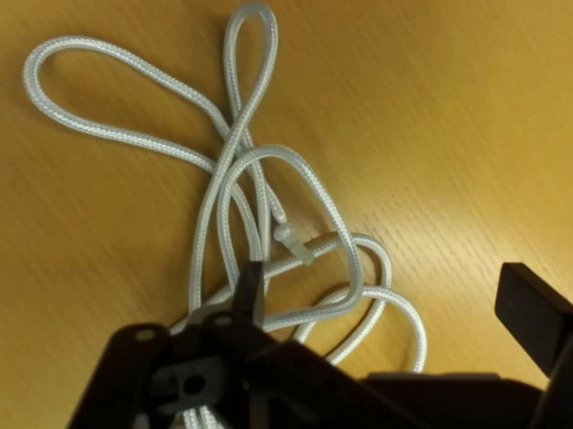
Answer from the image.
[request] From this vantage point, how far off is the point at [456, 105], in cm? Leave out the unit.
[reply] 25.1
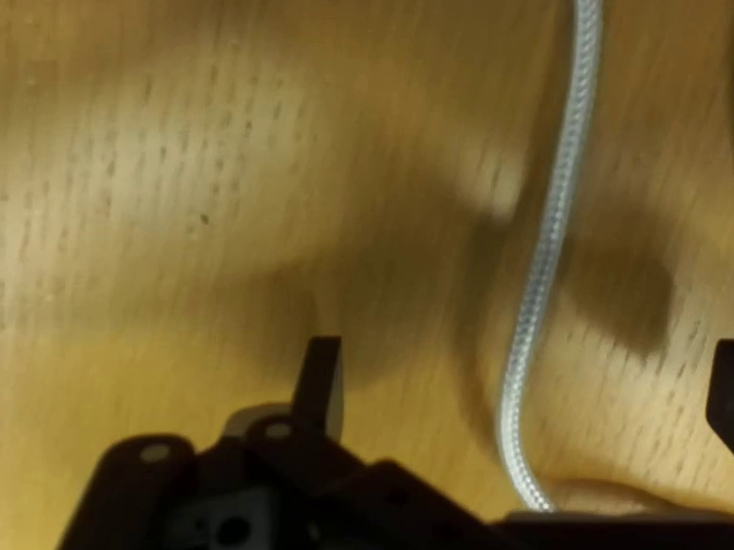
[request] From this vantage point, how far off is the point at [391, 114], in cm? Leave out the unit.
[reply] 15.1
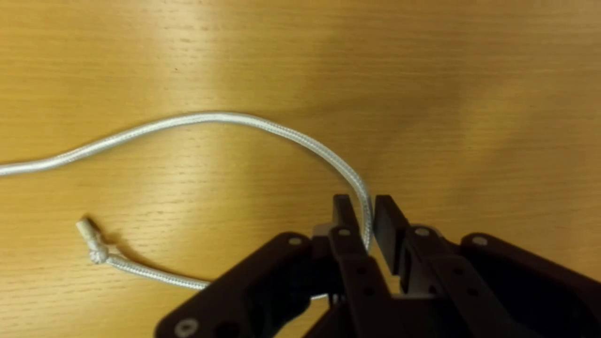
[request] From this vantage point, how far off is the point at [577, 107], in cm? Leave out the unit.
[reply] 24.5
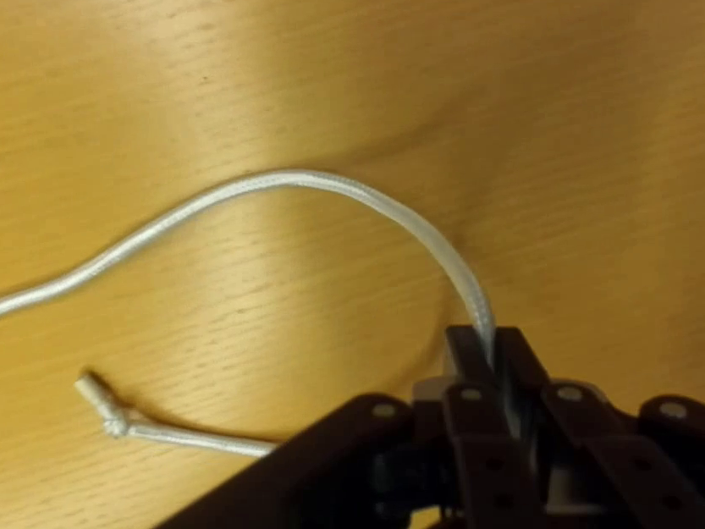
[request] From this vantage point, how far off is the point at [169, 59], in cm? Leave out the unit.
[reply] 22.6
